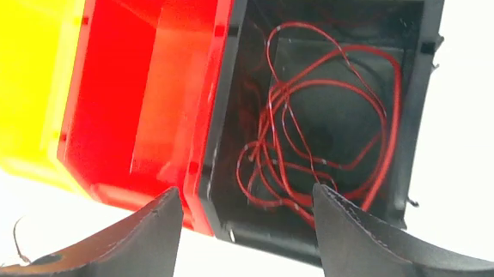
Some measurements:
Horizontally in the frame, is the hand to the right or left of the yellow bin located at (28, 17)?
right
For a robot that picked up the yellow bin located at (28, 17), which way would it carry it to reach the black bin located at (393, 19), left or right in the frame?
right
Suppose the yellow bin located at (28, 17) doesn't move. Would the black bin located at (393, 19) have to travel farther from the camera or closer to the camera to reach it?
farther
